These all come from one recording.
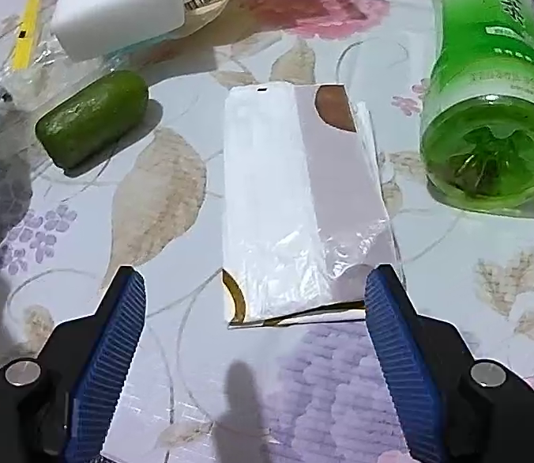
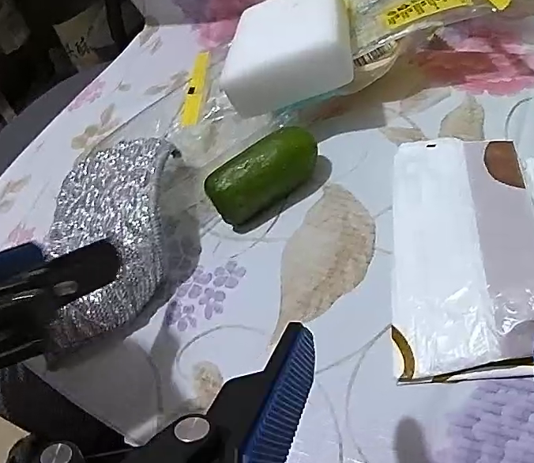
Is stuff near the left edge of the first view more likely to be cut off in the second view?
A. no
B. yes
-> A
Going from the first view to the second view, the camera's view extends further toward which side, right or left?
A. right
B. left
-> B
